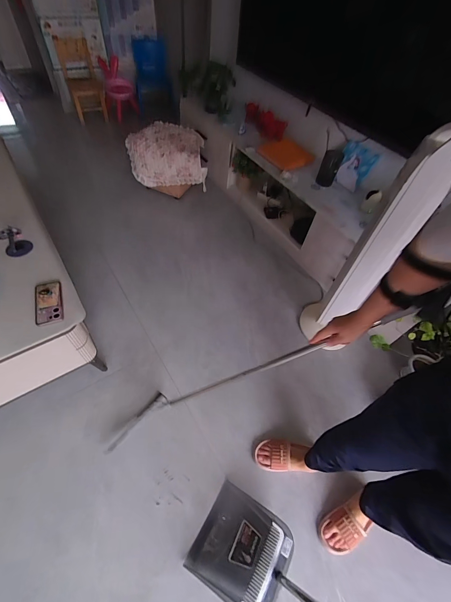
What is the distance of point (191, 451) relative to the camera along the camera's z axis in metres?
1.063

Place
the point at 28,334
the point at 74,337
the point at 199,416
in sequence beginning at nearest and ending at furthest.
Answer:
1. the point at 28,334
2. the point at 74,337
3. the point at 199,416

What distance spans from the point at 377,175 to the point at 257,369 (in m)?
1.204

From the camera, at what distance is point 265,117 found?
5.339 ft

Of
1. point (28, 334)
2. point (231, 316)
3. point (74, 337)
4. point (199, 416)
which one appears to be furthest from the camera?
point (231, 316)

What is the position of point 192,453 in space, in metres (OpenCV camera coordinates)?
(-0.127, 0.586, 1.063)

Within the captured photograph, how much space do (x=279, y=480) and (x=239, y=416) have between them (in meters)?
0.275

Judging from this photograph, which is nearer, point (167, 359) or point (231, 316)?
point (167, 359)

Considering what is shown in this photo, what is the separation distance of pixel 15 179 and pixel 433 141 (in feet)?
5.244

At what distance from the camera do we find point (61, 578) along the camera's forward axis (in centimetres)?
86.4

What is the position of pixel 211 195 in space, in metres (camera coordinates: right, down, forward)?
(-0.094, -0.704, 1.840)

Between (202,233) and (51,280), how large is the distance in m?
0.953

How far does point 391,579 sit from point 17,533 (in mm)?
1266

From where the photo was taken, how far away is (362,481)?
3.476ft

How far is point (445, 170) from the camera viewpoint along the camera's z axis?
28.11 inches

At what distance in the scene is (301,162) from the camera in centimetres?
151.0

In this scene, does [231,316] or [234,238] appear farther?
[234,238]

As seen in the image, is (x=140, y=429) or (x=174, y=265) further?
(x=174, y=265)

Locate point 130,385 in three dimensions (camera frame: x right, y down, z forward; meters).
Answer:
(-0.406, 0.360, 1.178)

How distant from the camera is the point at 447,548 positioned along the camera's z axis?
589 millimetres

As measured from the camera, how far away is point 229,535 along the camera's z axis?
0.942 meters

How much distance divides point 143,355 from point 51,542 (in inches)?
26.52

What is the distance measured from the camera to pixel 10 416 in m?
1.085
